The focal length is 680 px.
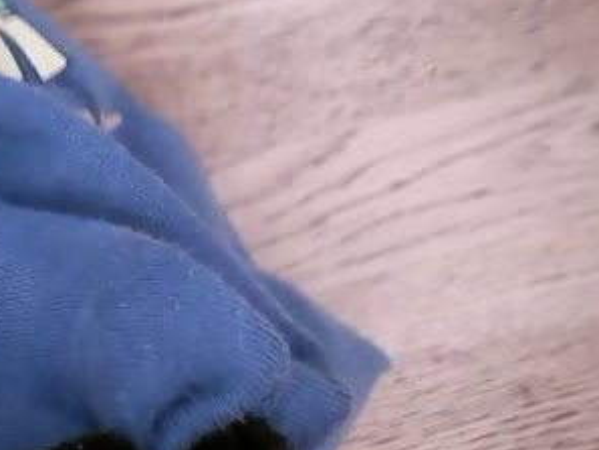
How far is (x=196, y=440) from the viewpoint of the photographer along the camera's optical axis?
9.4 cm

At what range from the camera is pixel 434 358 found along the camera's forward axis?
23.1 cm

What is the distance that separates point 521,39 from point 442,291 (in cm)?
8.1

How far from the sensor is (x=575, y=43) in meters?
0.237

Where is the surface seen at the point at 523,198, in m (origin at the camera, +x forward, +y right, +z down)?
(0.235, 0.065, -0.008)

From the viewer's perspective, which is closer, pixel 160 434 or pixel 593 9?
pixel 160 434

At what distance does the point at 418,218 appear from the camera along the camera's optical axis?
0.232 m

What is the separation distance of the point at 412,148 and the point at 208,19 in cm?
7.7

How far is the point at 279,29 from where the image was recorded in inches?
9.00

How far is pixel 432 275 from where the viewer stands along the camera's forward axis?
0.761 feet

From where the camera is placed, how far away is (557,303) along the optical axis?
23.6cm

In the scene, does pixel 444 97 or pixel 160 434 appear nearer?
pixel 160 434

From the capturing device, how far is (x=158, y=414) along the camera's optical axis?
9.8cm

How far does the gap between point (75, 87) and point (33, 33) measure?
0.79 inches

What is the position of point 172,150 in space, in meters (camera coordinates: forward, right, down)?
(0.197, -0.036, -0.022)

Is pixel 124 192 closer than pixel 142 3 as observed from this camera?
Yes

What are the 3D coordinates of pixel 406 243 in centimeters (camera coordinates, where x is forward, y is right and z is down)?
(23.1, 3.2, 0.5)

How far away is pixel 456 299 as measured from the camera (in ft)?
0.763

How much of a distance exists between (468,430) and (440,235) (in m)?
0.059

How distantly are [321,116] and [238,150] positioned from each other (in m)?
0.028

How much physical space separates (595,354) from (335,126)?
10.1 cm
